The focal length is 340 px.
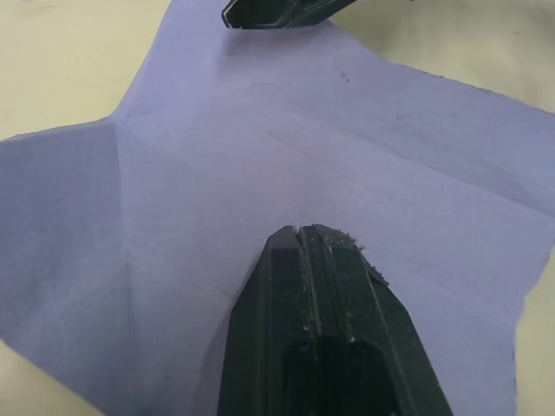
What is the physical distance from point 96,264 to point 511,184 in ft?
0.410

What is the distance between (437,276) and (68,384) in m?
0.096

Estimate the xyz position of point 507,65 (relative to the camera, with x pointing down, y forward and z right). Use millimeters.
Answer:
(-58, 137, 94)

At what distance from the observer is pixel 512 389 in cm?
8.2

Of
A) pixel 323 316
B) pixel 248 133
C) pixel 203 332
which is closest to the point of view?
pixel 323 316

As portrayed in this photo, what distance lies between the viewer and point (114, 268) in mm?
90

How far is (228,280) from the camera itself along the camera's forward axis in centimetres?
8.9

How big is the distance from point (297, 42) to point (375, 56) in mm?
31

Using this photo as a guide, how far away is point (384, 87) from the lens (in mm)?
124

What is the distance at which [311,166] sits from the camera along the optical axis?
0.115m

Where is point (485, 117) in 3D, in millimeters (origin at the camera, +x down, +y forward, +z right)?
(-31, 117, 72)

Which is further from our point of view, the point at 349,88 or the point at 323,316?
the point at 349,88

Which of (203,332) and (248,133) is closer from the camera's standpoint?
(203,332)

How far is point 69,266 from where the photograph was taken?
0.081 m

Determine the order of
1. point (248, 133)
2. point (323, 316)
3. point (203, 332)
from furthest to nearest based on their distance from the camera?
point (248, 133) > point (203, 332) > point (323, 316)

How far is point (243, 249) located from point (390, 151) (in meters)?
0.060

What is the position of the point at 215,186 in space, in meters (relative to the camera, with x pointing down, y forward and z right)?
(-0.007, 0.108, -0.020)

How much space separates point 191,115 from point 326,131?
47 mm

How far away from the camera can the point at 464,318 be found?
0.091 meters

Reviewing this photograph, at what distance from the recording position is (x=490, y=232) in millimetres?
104

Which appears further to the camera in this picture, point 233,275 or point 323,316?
point 233,275

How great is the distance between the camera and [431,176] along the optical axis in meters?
0.112
